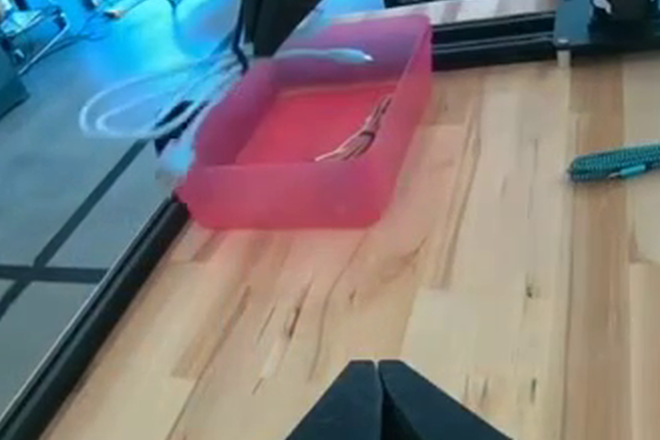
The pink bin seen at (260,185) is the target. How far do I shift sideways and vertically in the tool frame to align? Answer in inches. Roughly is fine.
2 in left and 2 in down

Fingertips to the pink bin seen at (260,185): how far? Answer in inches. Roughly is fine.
16 in

